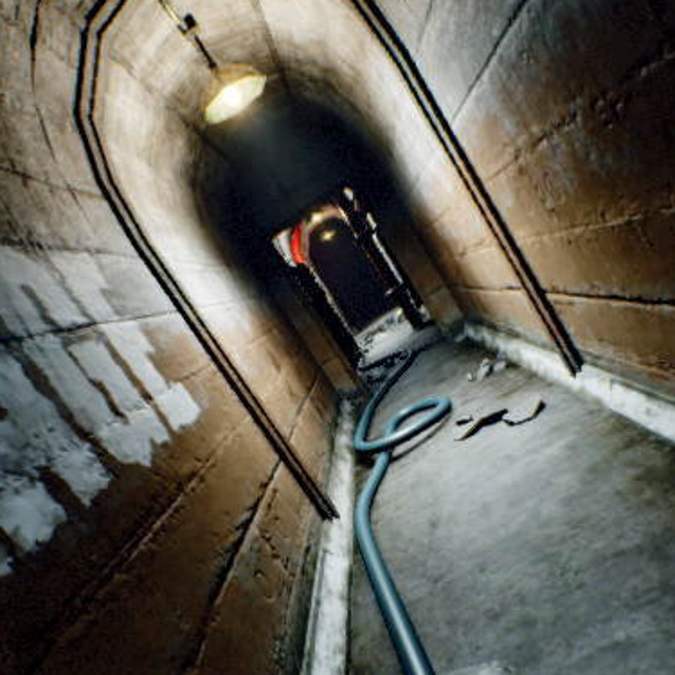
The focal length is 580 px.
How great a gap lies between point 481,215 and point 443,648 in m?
2.18

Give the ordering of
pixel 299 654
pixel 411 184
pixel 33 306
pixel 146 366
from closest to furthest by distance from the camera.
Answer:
pixel 33 306
pixel 299 654
pixel 146 366
pixel 411 184

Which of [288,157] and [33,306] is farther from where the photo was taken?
[288,157]

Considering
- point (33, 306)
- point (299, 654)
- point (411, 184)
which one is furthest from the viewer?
point (411, 184)

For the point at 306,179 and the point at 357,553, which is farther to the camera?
the point at 306,179

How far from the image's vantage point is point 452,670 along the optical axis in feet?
5.71

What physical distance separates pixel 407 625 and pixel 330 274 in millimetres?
15455

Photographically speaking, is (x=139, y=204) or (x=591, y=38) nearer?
(x=591, y=38)

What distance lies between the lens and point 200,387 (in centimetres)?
277

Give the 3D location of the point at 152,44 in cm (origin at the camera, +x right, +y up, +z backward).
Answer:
(-109, 170, -368)

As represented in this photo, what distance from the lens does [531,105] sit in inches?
79.5

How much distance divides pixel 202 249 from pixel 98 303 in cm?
241

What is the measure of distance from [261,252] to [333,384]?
5.58 feet

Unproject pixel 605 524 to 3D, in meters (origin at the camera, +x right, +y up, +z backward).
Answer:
(0.97, -0.68, -1.99)

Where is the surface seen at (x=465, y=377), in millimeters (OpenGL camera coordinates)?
(1131, -371, -5047)

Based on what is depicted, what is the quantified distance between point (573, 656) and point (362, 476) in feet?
8.86

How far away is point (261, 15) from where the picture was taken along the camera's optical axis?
157 inches

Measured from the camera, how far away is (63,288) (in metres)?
2.14

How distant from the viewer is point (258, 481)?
269cm

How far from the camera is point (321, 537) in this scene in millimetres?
3022

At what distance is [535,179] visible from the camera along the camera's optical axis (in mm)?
2338

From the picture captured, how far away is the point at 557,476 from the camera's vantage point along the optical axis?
251cm

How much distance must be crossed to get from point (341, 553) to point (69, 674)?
198cm
